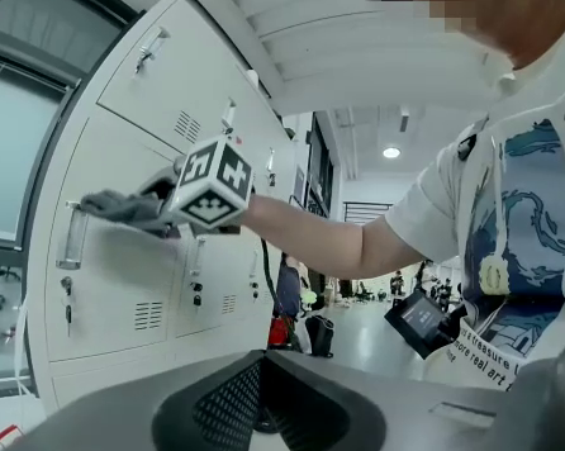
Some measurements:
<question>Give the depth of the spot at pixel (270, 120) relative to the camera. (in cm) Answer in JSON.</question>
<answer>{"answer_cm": 78.6}</answer>
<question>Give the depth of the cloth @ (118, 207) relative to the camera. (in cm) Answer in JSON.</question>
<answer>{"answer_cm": 21.4}</answer>
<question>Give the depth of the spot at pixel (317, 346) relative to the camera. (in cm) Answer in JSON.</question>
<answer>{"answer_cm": 166.2}</answer>
